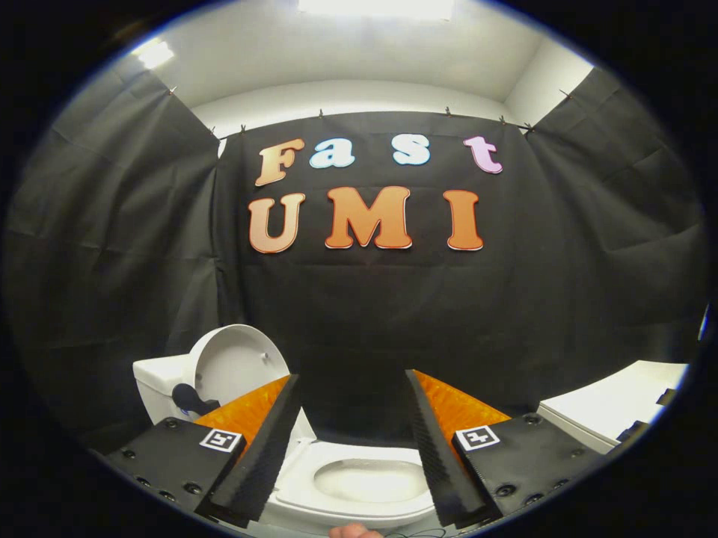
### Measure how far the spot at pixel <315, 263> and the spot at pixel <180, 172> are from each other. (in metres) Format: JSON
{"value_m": 1.2}

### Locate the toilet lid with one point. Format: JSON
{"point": [233, 364]}

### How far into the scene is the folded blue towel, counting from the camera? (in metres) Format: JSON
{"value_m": null}

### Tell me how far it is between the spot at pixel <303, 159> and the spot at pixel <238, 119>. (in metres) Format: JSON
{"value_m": 1.1}

